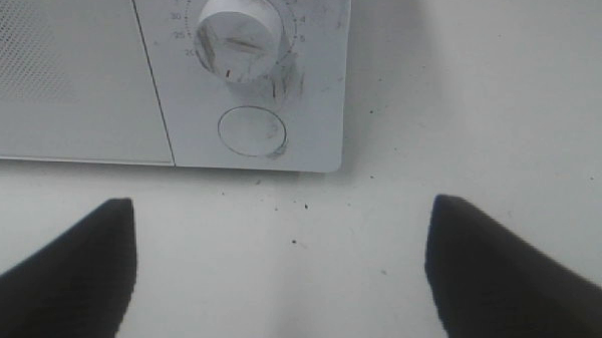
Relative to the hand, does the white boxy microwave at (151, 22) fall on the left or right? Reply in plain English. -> I'd say left.
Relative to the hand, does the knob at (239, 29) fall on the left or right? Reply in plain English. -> I'd say left.
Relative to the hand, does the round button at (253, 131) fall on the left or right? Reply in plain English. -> I'd say left.
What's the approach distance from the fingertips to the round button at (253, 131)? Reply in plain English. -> The round button at (253, 131) is 5.4 inches ahead.
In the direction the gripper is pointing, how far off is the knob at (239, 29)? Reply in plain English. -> 3.9 inches or so.
